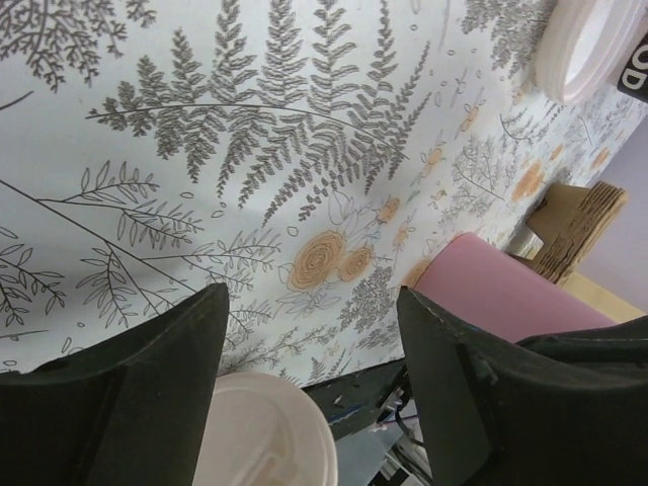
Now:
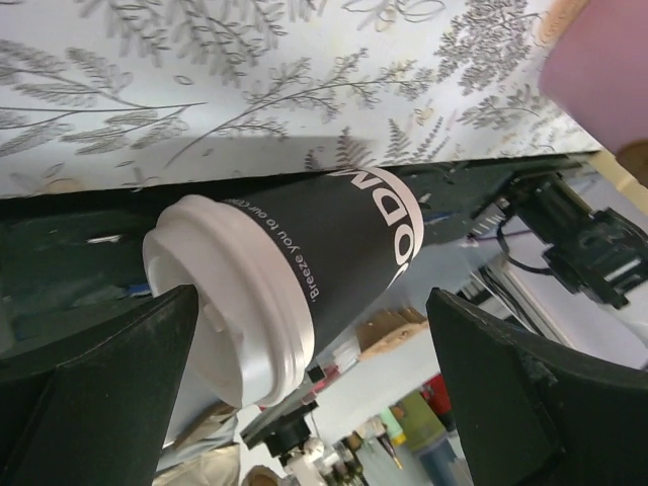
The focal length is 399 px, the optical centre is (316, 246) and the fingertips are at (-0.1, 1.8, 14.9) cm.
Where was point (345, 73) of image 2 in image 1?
[285, 341]
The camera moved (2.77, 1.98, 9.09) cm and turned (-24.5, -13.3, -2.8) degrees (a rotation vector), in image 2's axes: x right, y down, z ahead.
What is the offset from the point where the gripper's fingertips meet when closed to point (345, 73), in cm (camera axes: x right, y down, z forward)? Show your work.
Match in image 1: (285, 341)
Lens distortion: small
With the camera's turn undone = (285, 341) rotated by (24.5, 13.3, 2.8) degrees = (379, 168)
Disparity in y = 168 - 73 = 95 px
Pixels from centre = 168 - 246 = -78 px
Depth = (focal length * move down - pixels from centre * move ahead) / disparity = (399 * 1.98 - (-78) * 9.09) / 95 = (790.02 - (-709.02)) / 95 = 1499.04 / 95 = 15.8 cm
Right of the camera = (x - centre x) * depth / focal length = (345 - 316) * 15.8 / 399 = 1.1 cm
Down from the camera = (y - centre y) * depth / focal length = (73 - 246) * 15.8 / 399 = -6.9 cm
Offset = (right, down, depth) - fingertips = (1.1, -6.9, 15.8) - (-0.1, 1.8, 14.9) = (1.2, -8.7, 0.9) cm
Between the fingers? no
